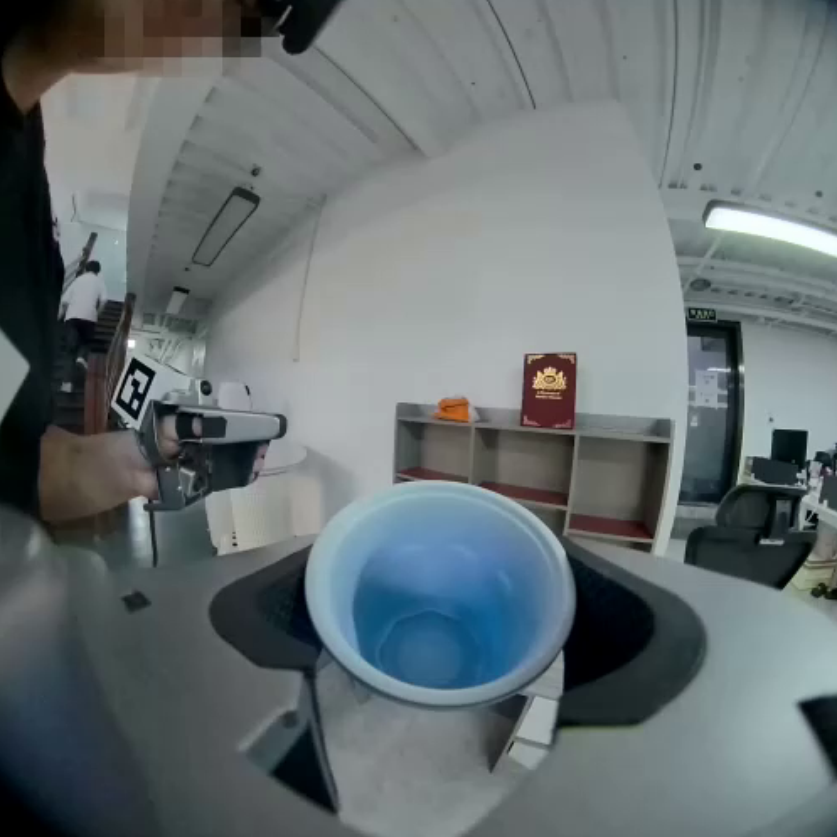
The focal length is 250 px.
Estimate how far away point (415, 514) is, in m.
0.091
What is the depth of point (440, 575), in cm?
9.9
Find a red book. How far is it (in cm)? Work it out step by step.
Location: (549, 391)
Edges: (547, 426), (550, 354)
Span in pixels = √((550 - 547)² + (426 - 354)²) = 72 px
True span ≈ 21.7 cm
Depth = focal length · true span / span in pixels = 250 · 21.7 / 72 = 75.3 cm
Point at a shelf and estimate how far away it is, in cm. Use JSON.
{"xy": [531, 458], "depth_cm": 84.3}
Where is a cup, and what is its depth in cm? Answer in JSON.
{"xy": [440, 588], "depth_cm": 10.0}
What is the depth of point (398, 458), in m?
0.948
